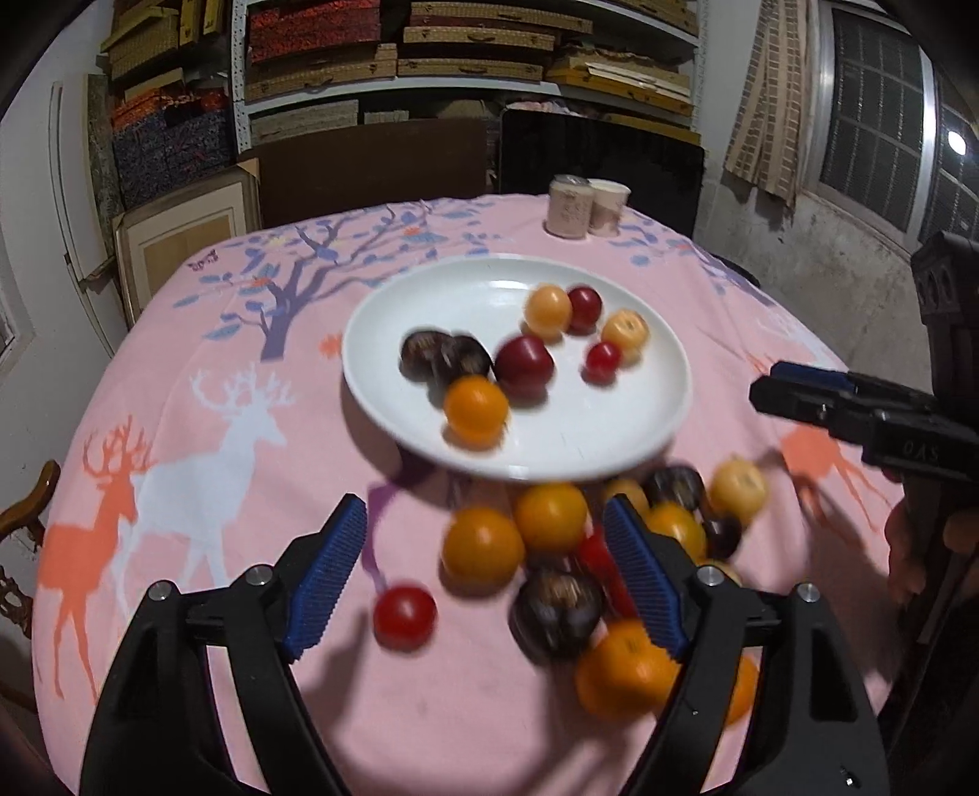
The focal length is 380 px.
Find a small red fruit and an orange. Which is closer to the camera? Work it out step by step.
Small red fruit: at (404, 617), depth ≈ 13.6 cm
Orange: at (476, 411), depth ≈ 20.6 cm
Compare the depths: 13.6 < 20.6
Closer to the camera: small red fruit
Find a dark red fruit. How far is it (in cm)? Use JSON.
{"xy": [525, 363], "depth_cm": 23.4}
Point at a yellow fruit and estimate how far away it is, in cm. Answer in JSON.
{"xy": [737, 490], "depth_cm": 18.0}
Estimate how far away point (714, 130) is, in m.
1.166
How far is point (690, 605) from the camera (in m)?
0.065
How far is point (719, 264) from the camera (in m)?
0.486
